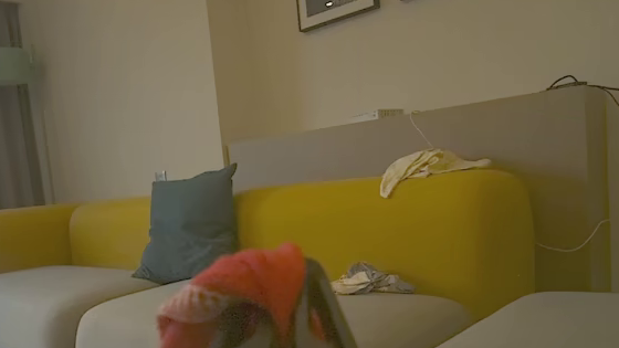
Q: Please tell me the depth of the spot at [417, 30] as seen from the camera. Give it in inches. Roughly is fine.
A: 83
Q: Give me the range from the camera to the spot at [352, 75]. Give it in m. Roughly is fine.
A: 2.31
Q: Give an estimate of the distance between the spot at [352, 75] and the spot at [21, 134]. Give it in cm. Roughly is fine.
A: 238
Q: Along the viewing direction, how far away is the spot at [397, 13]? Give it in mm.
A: 2165
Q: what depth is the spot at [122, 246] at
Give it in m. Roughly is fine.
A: 2.44
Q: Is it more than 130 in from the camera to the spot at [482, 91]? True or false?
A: False
